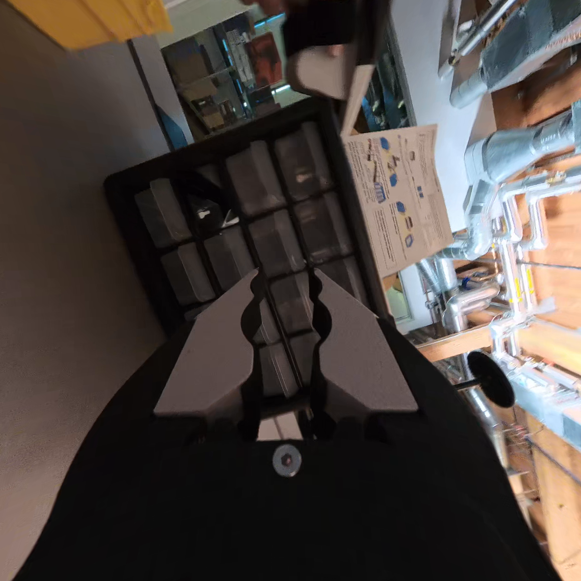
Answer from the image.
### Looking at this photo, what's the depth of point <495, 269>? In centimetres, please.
approximately 332.2 centimetres

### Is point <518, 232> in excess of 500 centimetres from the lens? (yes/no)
no

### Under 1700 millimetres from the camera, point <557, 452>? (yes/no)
no

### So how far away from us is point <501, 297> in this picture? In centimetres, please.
approximately 310.4 centimetres

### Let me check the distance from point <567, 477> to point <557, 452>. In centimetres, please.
approximately 46.4 centimetres

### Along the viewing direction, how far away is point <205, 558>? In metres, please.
approximately 0.039 metres

